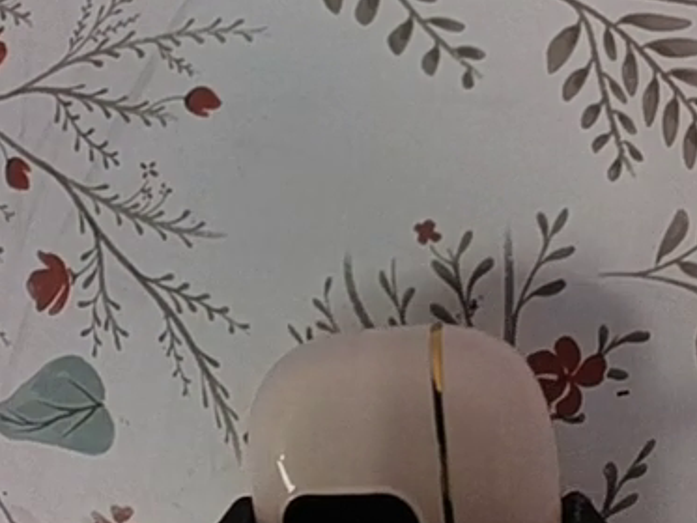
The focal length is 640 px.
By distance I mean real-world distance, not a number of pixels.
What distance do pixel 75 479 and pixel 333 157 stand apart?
81 mm

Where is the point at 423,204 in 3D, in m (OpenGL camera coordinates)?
(0.012, 0.009, -0.104)

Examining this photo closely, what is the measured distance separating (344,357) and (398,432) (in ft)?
0.041

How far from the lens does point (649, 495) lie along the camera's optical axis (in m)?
0.095

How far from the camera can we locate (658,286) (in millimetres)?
96

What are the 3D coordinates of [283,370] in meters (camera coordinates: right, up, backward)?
(-0.009, -0.015, -0.088)

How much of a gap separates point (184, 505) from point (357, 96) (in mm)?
80

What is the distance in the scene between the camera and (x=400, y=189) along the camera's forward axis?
10.5cm

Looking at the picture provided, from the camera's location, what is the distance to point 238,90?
0.111 metres

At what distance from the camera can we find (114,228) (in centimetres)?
11.5

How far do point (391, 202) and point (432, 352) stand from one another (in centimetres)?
3.2

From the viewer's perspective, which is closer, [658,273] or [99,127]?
[658,273]

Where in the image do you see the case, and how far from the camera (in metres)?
[410,486], 0.077 metres

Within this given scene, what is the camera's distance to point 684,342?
95mm

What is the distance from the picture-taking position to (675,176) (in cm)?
9.6

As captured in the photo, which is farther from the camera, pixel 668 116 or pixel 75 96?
pixel 75 96

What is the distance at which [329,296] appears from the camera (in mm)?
107
